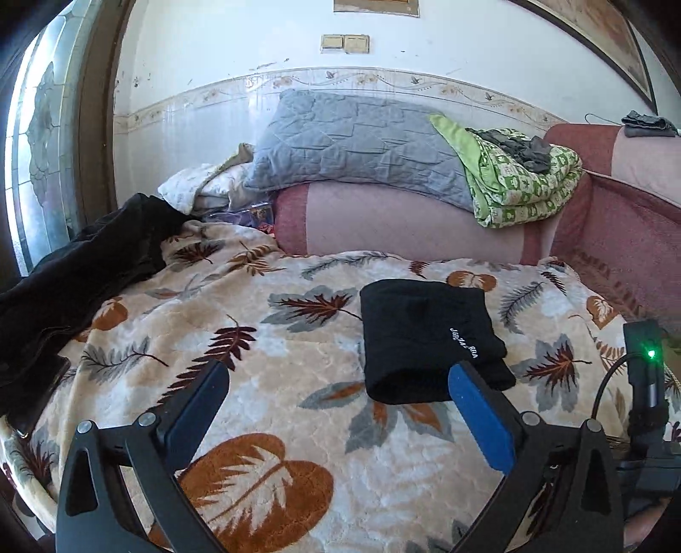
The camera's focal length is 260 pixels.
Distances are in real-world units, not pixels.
**Question:** Give me the direct distance from point <410, 371> to point <477, 265>. Use a full sentence.
**Answer:** The actual distance between point <410, 371> and point <477, 265> is close to 472 mm.

**Question:** Give me the direct distance from point <374, 451> to point <554, 188>. Use a full sentence.
**Answer:** The actual distance between point <374, 451> and point <554, 188> is close to 762 mm.

**Question:** Give me the direct distance from point <254, 228> to point <534, 347>. Use a full sentence.
**Answer:** The actual distance between point <254, 228> and point <534, 347> is close to 673 mm.

**Question:** Point <477, 265> and point <374, 451>: which is further from the camera? Use a full sentence.
**Answer:** Checking point <477, 265> against point <374, 451>, the farther from the camera turns out to be point <477, 265>.

